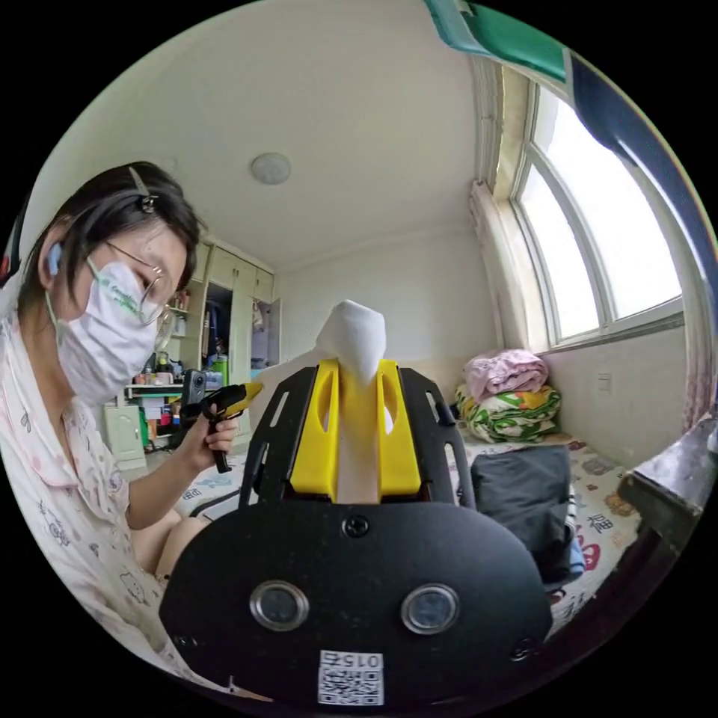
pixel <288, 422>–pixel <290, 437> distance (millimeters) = 7
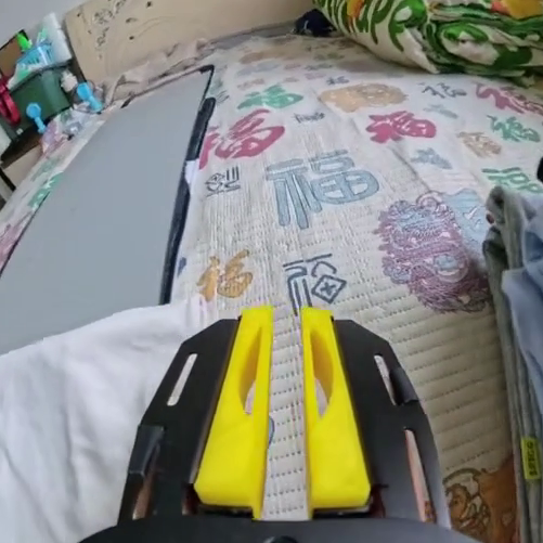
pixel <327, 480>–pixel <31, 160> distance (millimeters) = 2473
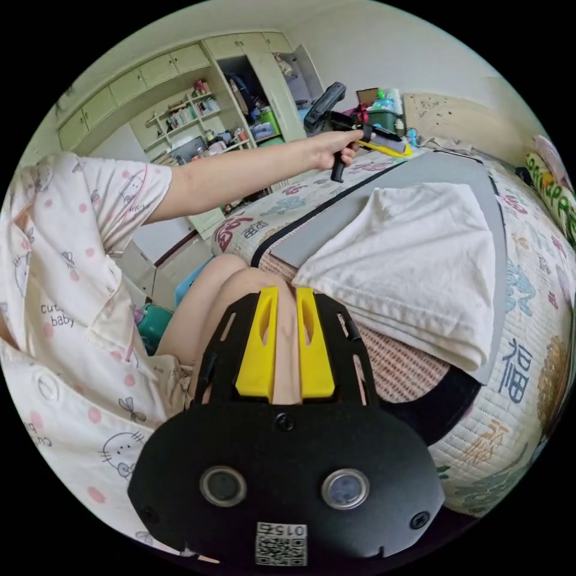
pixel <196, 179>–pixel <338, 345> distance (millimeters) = 278
